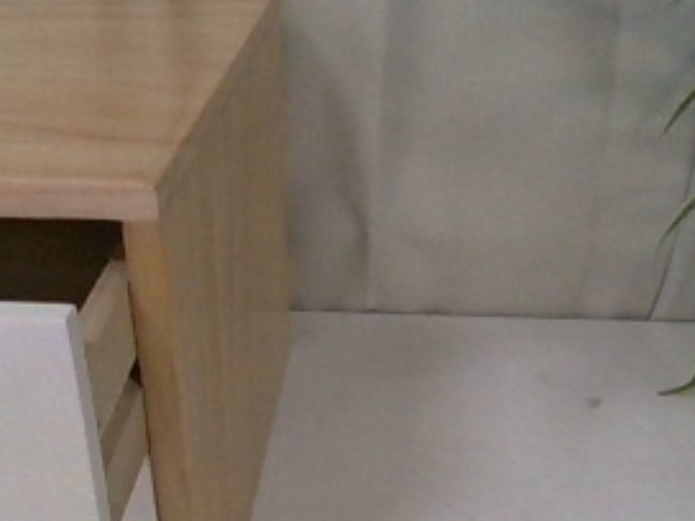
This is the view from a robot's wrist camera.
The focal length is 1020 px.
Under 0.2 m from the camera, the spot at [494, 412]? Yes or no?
no
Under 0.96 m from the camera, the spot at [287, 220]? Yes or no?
yes
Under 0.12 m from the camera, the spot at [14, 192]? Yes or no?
no
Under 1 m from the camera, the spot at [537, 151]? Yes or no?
yes
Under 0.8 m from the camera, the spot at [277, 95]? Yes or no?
yes
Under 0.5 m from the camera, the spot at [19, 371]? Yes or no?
yes
